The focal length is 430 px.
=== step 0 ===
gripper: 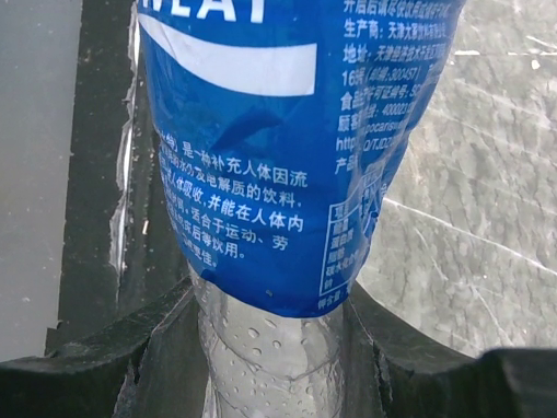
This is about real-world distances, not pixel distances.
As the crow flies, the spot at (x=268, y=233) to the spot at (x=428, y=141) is 29.5 cm.
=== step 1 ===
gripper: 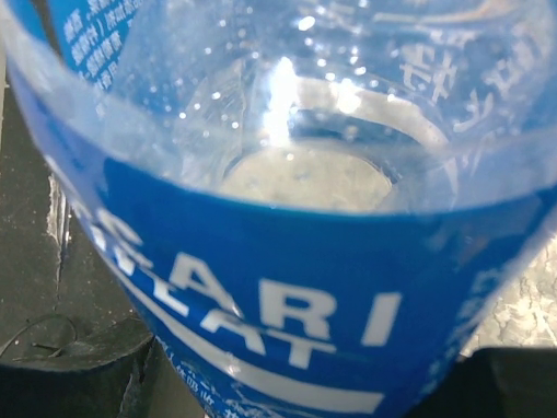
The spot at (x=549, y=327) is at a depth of 21.0 cm.
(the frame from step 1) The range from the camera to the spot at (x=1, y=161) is 28.3 cm.
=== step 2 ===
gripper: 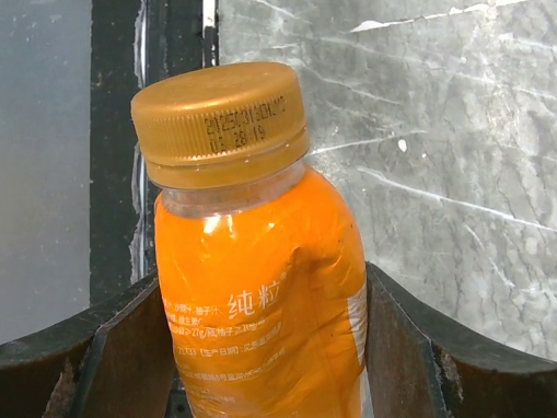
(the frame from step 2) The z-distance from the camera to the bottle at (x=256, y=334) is 9.8 cm.
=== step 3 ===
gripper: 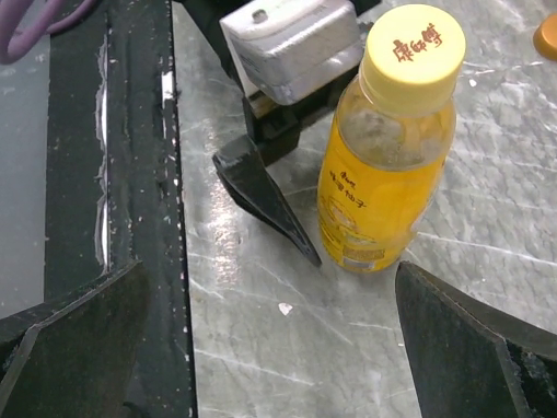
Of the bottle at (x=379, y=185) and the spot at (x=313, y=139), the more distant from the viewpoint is the spot at (x=313, y=139).
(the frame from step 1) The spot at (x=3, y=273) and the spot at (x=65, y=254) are 5.0 cm apart.
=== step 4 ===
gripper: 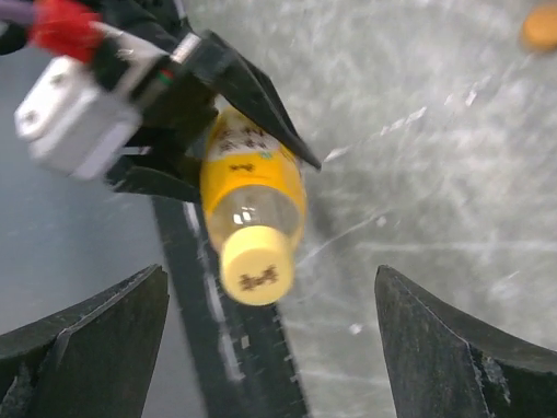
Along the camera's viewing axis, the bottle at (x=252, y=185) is 20.7 cm out.
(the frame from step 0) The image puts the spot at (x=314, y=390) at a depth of 9.9 cm.
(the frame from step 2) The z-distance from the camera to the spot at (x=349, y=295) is 11.1 cm.
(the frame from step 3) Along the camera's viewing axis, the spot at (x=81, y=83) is 40.1 cm out.
